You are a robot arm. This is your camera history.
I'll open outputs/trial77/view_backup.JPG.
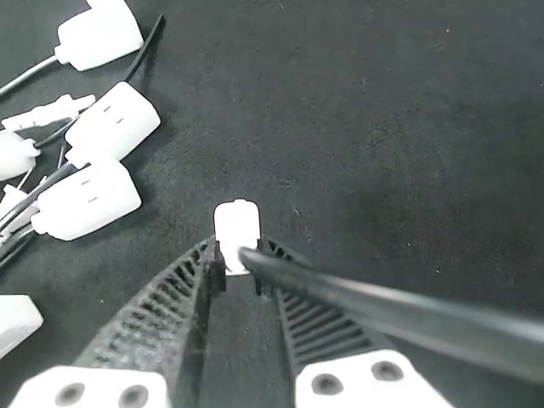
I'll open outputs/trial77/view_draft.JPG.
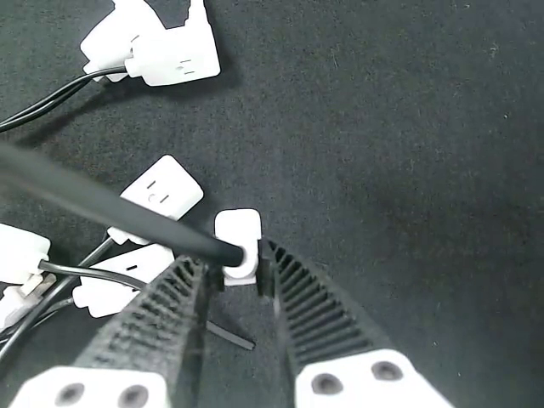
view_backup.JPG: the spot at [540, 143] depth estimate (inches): 8
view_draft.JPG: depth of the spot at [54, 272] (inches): 9
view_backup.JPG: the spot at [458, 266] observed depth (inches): 8
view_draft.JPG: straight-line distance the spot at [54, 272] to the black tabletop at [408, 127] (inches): 9
